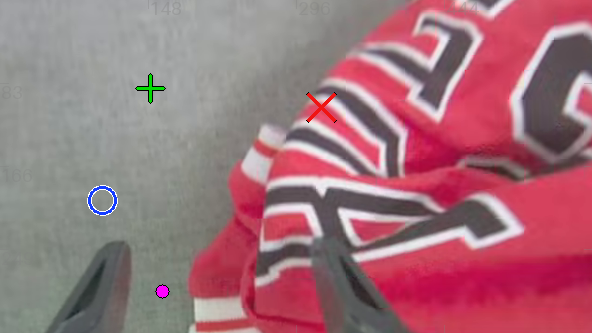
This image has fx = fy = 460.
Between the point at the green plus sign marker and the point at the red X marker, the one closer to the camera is the point at the red X marker.
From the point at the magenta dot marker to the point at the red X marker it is 9 centimetres.
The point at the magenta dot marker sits 17 centimetres from the camera.
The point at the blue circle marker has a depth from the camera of 17 centimetres.
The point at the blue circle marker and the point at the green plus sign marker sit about 5 centimetres from each other.
